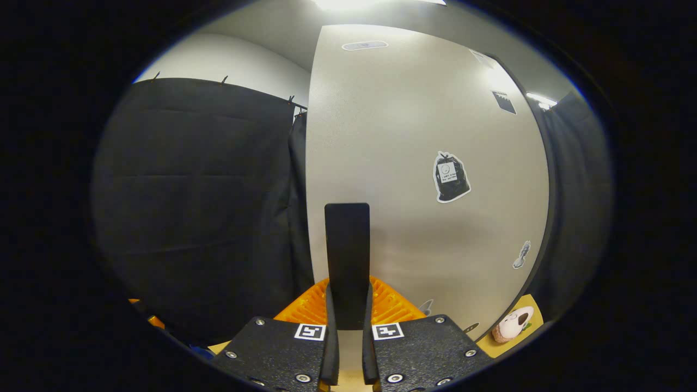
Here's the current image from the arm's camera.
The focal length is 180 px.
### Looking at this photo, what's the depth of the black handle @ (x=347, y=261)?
Somewhere near 0.12 m.

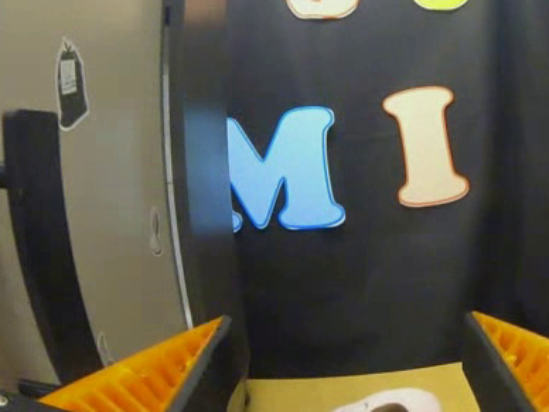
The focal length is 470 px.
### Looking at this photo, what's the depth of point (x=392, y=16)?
Somewhere near 0.96 m.

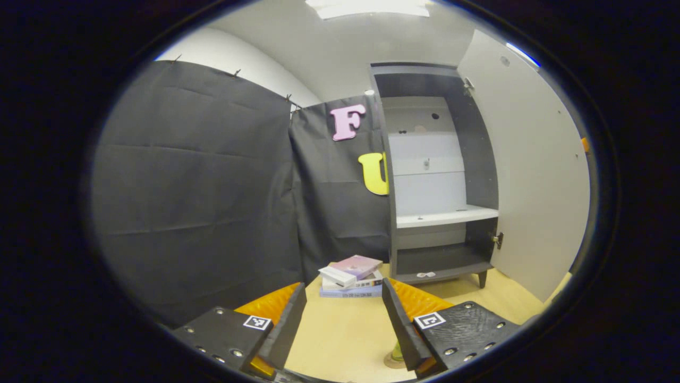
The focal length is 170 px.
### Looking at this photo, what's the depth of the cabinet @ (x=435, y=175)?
Somewhere near 0.69 m.

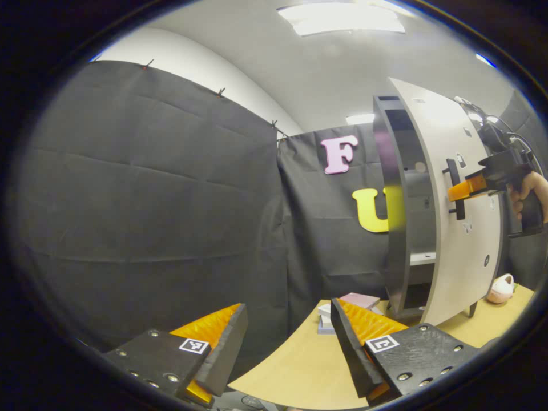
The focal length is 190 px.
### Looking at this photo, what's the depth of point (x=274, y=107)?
Somewhere near 2.55 m.

